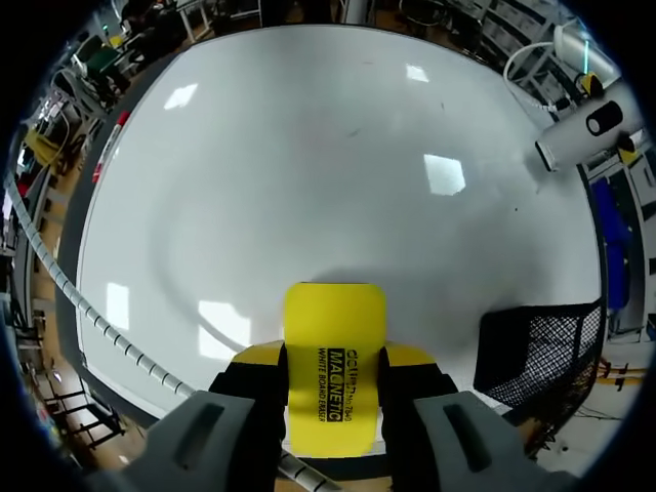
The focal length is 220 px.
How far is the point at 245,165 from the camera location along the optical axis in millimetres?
157

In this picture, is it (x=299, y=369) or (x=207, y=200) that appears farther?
(x=207, y=200)

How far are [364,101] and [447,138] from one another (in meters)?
0.09

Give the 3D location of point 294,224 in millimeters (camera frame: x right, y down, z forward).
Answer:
(-27, -18, 149)

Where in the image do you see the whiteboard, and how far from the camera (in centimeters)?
[308, 154], 16.2 centimeters

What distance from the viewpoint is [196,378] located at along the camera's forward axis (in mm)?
121

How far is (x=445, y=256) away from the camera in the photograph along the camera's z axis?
0.15 metres

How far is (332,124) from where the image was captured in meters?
0.17

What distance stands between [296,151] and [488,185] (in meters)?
0.19

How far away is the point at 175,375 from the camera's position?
0.12 m

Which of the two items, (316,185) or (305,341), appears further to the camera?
(316,185)

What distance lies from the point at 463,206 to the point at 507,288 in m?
0.09

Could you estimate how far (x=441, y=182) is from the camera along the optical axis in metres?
0.16

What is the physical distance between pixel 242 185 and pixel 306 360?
0.13 meters

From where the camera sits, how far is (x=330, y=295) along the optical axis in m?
0.09

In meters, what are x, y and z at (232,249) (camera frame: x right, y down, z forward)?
(-0.072, -0.001, 0.143)

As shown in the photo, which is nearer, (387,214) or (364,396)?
(364,396)

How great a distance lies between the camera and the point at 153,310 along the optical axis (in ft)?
0.42
